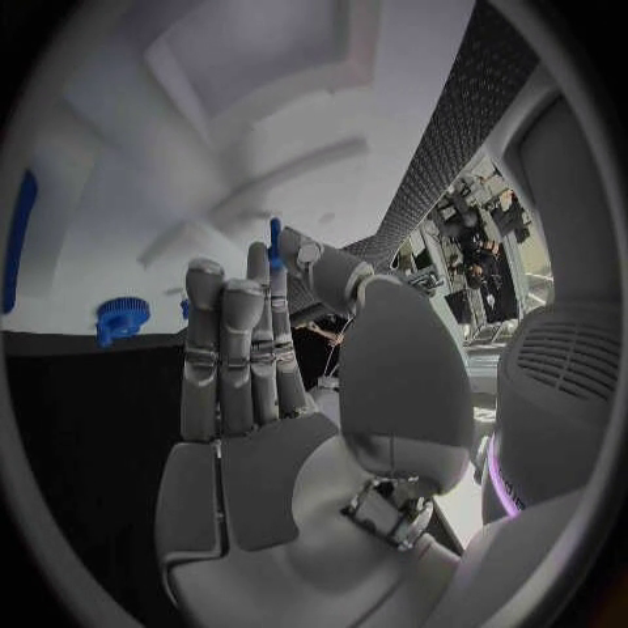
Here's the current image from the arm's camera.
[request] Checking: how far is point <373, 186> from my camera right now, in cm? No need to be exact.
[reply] Looking through the camera, point <373, 186> is about 13 centimeters away.
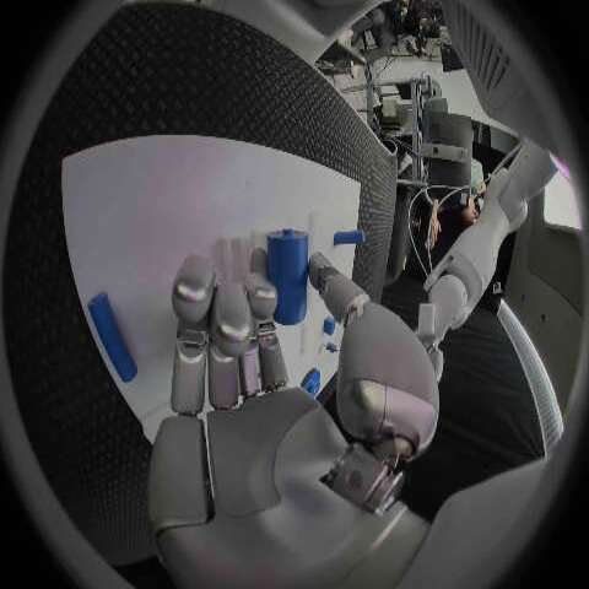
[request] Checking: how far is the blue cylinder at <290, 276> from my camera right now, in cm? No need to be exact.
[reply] Looking through the camera, the blue cylinder at <290, 276> is about 13 centimeters away.
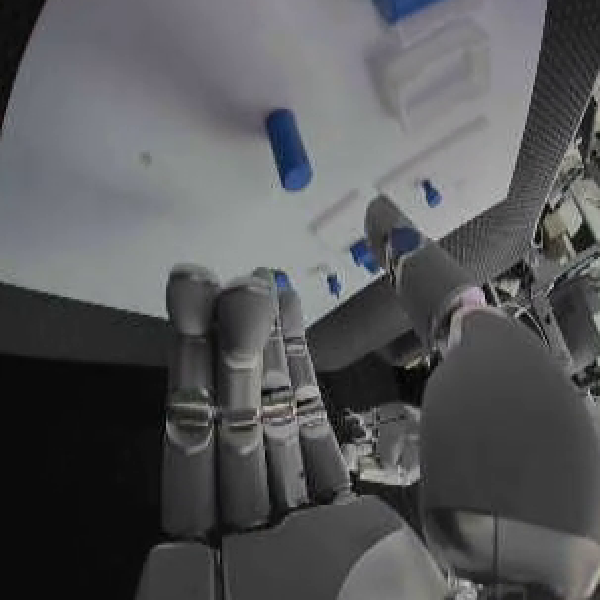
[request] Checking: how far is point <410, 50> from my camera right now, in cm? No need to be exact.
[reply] Looking through the camera, point <410, 50> is about 13 centimeters away.
